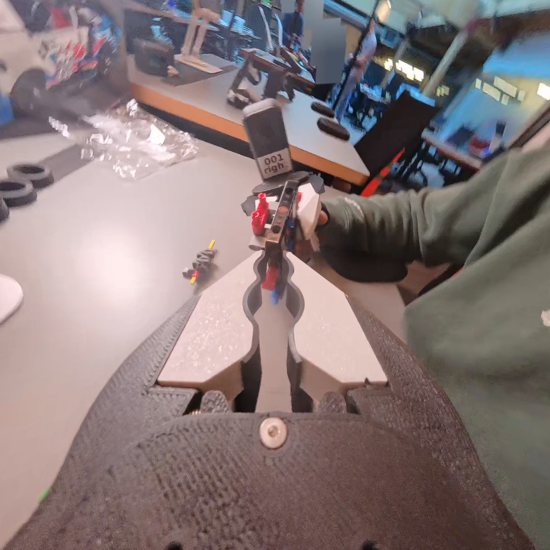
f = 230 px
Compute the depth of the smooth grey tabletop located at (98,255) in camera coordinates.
The depth is 26.8cm.
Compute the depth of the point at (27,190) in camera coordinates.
The depth is 27.9cm.
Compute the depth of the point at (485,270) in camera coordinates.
The depth is 25.3cm.
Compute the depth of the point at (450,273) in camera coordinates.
The depth is 58.5cm.
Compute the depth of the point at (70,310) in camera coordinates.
The depth is 21.9cm.
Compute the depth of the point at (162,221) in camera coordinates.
The depth is 34.3cm.
